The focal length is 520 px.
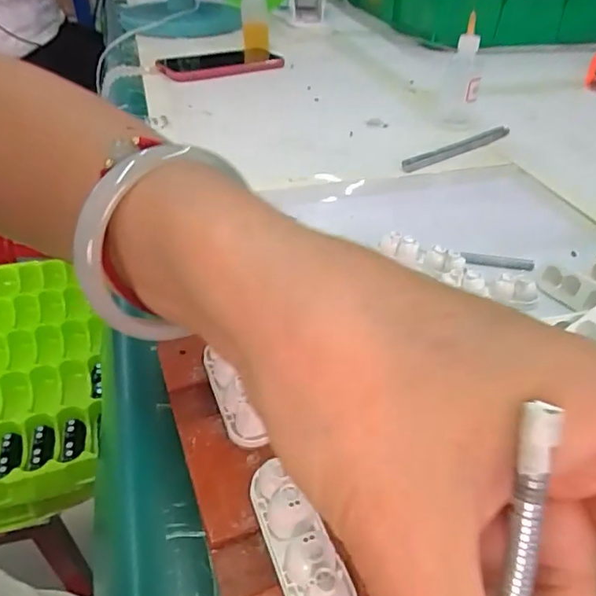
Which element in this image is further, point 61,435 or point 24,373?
point 24,373

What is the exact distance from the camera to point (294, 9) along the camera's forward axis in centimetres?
102.2

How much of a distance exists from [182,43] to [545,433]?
932 millimetres

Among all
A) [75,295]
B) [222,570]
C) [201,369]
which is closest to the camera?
[222,570]

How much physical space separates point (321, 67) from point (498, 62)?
282mm

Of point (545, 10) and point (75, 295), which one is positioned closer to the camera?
point (75, 295)

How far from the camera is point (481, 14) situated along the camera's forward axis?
81.2 cm

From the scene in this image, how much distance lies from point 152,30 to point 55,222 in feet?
2.54

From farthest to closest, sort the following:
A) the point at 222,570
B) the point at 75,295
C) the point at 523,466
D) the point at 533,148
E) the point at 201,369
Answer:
1. the point at 75,295
2. the point at 533,148
3. the point at 201,369
4. the point at 222,570
5. the point at 523,466

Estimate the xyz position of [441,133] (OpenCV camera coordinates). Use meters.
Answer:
(0.152, -0.173, 0.537)

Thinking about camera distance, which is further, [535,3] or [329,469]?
[535,3]

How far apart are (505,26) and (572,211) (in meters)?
0.60

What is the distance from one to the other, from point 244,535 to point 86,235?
0.12 m

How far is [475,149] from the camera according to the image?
0.51 m

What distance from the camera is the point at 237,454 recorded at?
0.21 metres

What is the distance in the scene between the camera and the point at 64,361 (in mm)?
635

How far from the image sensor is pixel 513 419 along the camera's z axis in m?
0.09

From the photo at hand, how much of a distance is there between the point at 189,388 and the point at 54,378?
1.551 ft

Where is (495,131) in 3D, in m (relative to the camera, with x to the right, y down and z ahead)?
(0.205, -0.172, 0.524)

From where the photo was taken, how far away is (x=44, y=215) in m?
0.21

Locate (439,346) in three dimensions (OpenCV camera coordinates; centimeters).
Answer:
(2.7, 0.9, 9.6)

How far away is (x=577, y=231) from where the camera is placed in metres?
0.38

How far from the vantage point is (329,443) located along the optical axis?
0.09 metres
